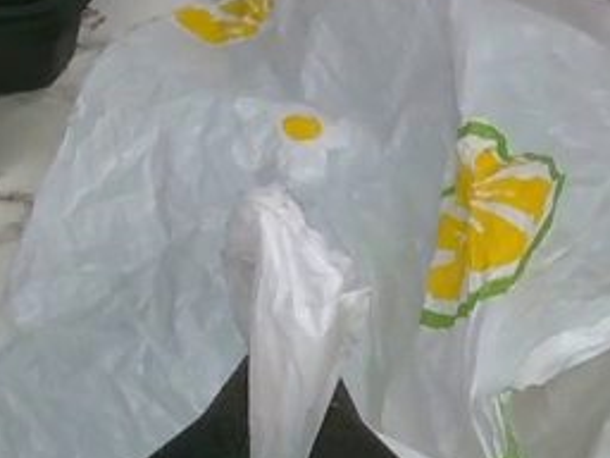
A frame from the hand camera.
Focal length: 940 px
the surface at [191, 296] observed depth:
0.249m
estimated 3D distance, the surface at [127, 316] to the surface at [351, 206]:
0.067m
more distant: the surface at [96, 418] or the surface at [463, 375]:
The surface at [96, 418]
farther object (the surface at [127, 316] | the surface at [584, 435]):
The surface at [584, 435]
